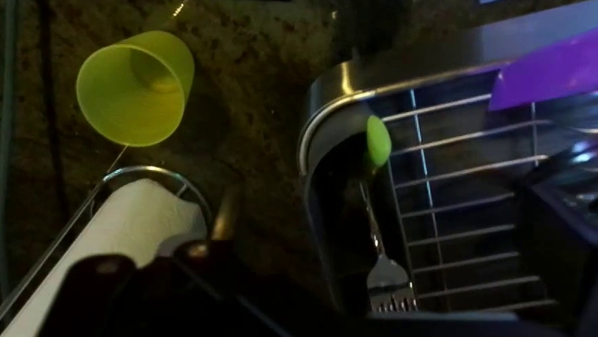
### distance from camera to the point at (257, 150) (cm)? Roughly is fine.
Approximately 46 cm.

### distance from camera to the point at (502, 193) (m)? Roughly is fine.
Estimated at 0.42 m.

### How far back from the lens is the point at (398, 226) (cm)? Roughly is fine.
31 cm, roughly.

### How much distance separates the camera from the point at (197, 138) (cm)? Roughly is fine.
The point at (197, 138) sits about 46 cm away.

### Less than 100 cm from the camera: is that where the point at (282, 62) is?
yes

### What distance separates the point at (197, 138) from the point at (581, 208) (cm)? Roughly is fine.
Straight line: 31 cm.

